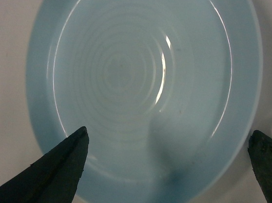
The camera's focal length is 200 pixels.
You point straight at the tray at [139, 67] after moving 18 mm left and 18 mm up.
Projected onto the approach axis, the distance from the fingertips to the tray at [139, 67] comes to 45 mm.
